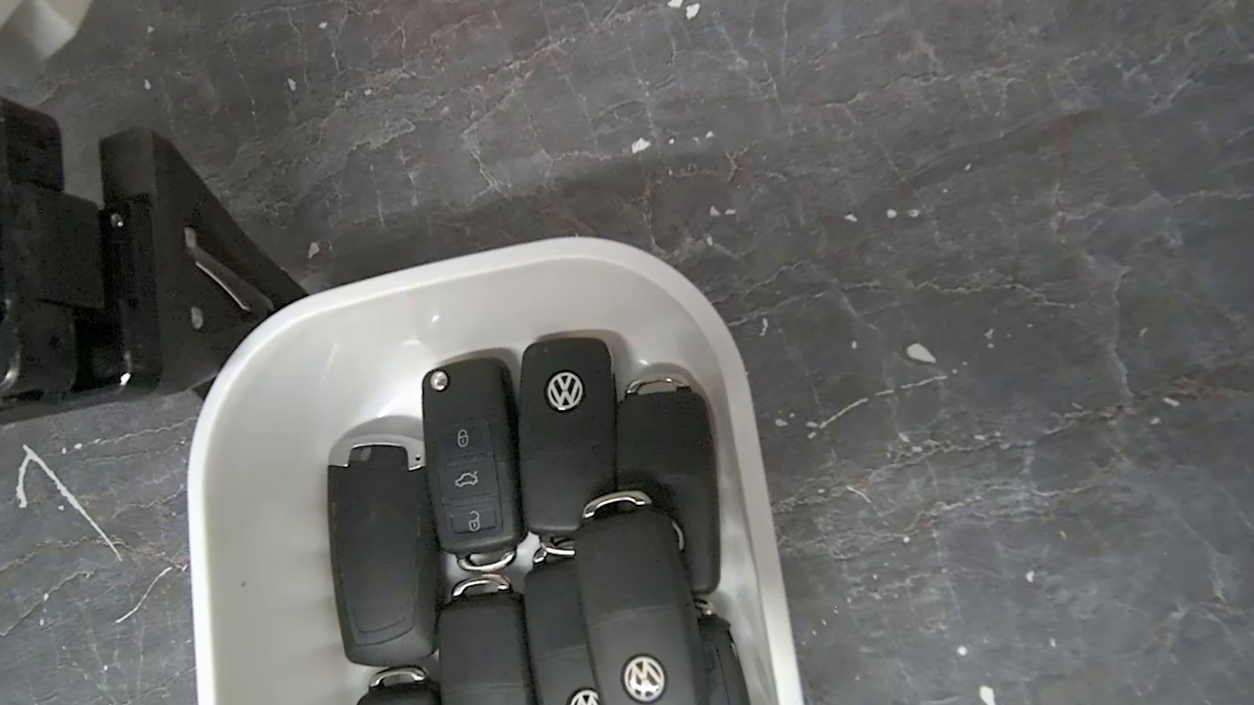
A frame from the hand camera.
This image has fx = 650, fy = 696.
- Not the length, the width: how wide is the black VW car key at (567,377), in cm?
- 3.3 centimeters
